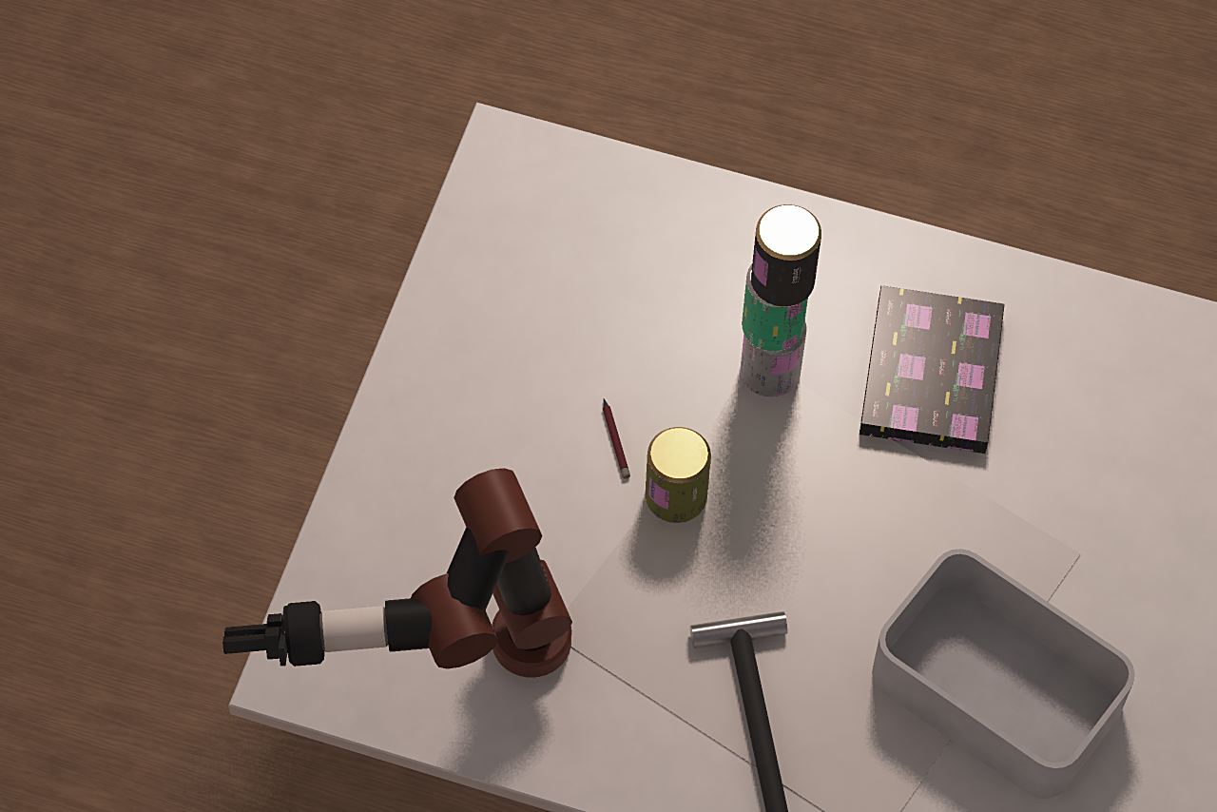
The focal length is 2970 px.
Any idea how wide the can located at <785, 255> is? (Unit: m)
Roughly 0.07 m.
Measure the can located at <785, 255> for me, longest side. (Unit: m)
Roughly 0.12 m.
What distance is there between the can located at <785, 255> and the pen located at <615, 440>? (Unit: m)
Roughly 0.38 m.
